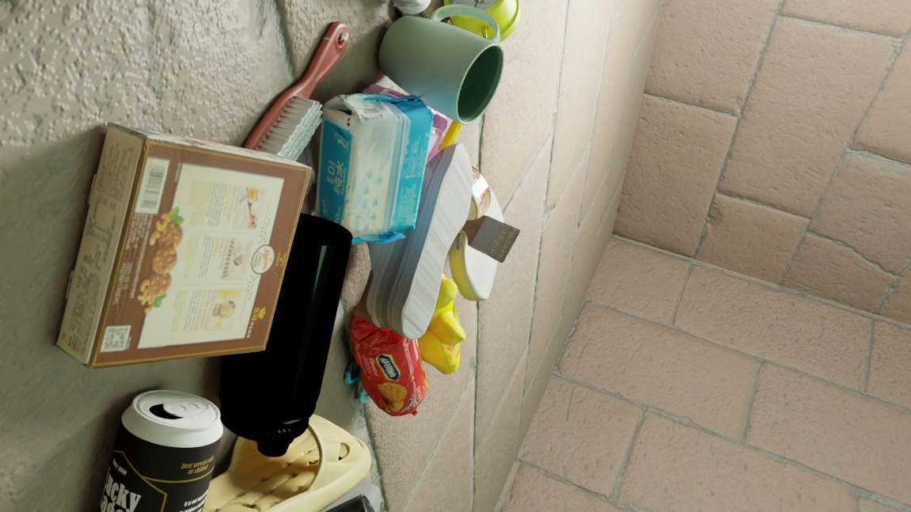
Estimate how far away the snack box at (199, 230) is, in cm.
48.3
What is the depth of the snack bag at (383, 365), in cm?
88.3
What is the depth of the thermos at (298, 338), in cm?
61.2
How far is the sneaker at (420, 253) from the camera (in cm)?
79.3
